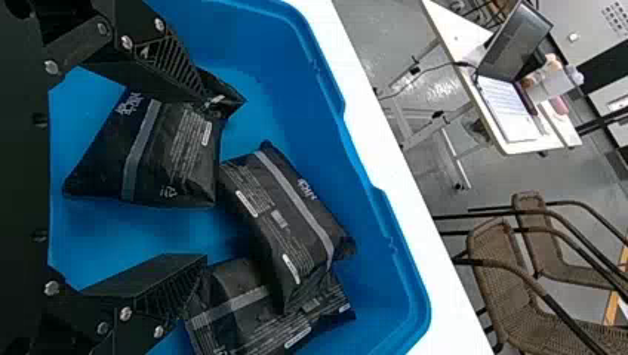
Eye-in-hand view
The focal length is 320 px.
What is the true 3D distance from the surface at (542, 147) to the surface at (480, 330)? Answer in a sentence.
The actual distance between the surface at (542, 147) and the surface at (480, 330) is close to 103.9 cm.
Which one is more in the foreground, the surface at (568, 53) or the surface at (295, 124)? Answer in a sentence.
Depth-wise, of the surface at (568, 53) and the surface at (295, 124), the nearer is the surface at (295, 124).
how far away is the surface at (568, 53) from the surface at (295, 124)
Answer in a sentence.
distance from the surface at (295, 124) to the surface at (568, 53) is roughly 1040.5 cm
Need depth of the surface at (480, 330) from the camera. Tell me briefly.
The surface at (480, 330) sits 42.2 cm from the camera.
How far away from the viewer does the surface at (554, 327) sit? Answer in a sentence.
The distance between the lens and the surface at (554, 327) is 115.3 cm.
Roughly how far is the surface at (286, 79) from the surface at (554, 327) in the actual scene? Answer in a sentence.
Going straight from the surface at (286, 79) to the surface at (554, 327) covers 137.2 cm.
Tell me the distance from the viewpoint to the surface at (542, 147). Answer in a sentence.
From the lens, the surface at (542, 147) is about 119.2 cm away.
